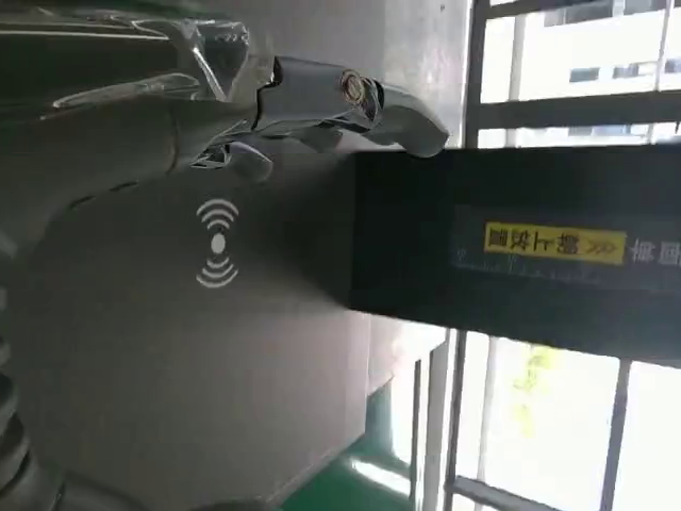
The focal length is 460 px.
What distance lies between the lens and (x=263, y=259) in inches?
11.72

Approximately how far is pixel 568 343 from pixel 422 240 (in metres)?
0.122

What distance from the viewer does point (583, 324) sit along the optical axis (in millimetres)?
307

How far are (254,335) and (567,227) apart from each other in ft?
0.712

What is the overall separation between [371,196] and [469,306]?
0.115 meters

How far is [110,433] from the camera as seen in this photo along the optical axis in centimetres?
21.4

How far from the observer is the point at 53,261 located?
0.184 metres

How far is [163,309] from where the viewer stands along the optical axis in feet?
0.771

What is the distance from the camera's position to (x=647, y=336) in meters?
0.290

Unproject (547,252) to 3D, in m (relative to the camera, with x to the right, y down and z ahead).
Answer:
(0.139, -0.002, 0.316)

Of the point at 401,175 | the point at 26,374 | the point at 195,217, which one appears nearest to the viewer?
the point at 26,374

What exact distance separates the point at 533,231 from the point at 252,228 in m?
0.189

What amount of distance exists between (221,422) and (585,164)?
28.1 centimetres

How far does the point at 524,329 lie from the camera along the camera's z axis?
32.5 centimetres

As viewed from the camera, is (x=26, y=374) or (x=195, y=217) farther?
(x=195, y=217)

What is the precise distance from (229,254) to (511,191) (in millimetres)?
196

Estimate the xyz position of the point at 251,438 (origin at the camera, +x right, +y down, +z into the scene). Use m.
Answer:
(-0.059, 0.121, 0.302)

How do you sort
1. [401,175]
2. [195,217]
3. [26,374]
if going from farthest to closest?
[401,175] > [195,217] > [26,374]

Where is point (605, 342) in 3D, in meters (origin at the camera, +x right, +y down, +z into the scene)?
(0.171, 0.056, 0.302)

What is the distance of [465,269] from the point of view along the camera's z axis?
0.343 metres

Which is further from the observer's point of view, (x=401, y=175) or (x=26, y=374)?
(x=401, y=175)

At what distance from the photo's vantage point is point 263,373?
0.307 m
